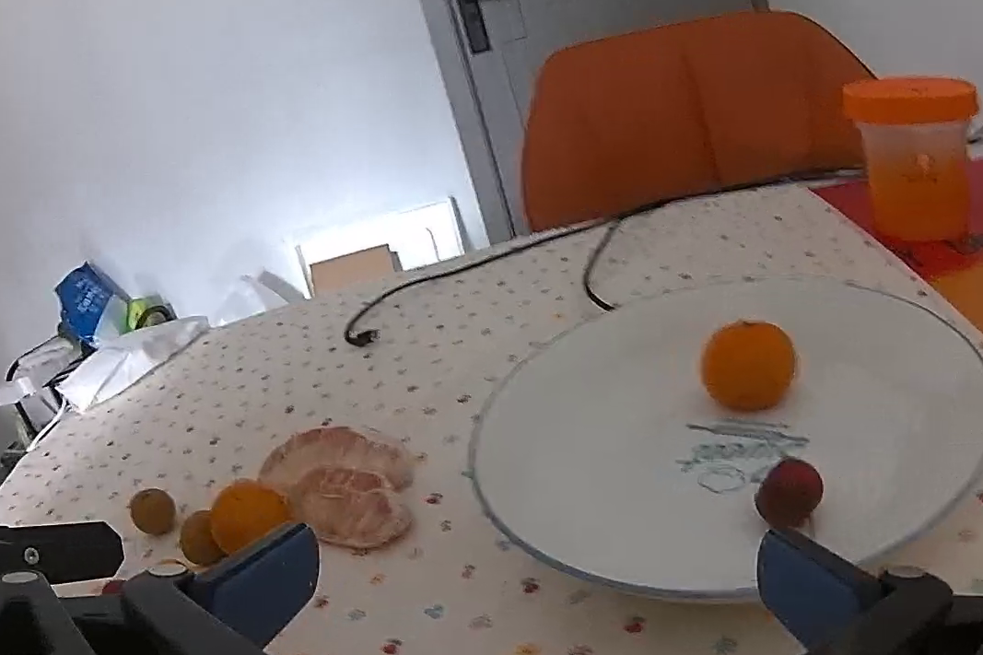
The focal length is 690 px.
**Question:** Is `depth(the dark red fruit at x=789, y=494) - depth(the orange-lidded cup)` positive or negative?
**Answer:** negative

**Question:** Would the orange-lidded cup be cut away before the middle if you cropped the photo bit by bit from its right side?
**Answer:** yes

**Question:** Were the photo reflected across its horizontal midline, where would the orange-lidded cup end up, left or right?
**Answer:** right

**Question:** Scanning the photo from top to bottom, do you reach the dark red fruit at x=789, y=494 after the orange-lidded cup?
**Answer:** yes

